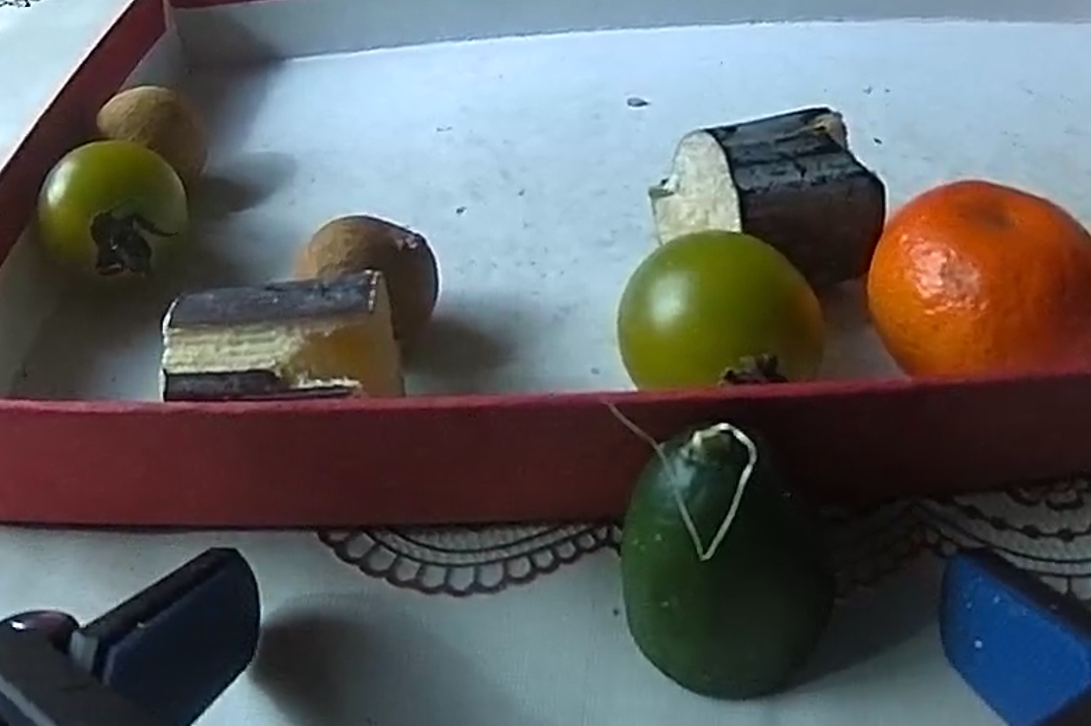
- Which side of the brown round fruit at (349, 245) is the dark green oval fruit at (728, 577) on in the image, left or right?
A) left
B) right
- B
- To get the brown round fruit at (349, 245) over to the green tomato-like fruit at (713, 308), would it have to go right or left in the image?
A) right
B) left
- A
- For grasp planning: is the width of the dark green oval fruit at (728, 577) less than 2 inches?
A) No
B) Yes
- B
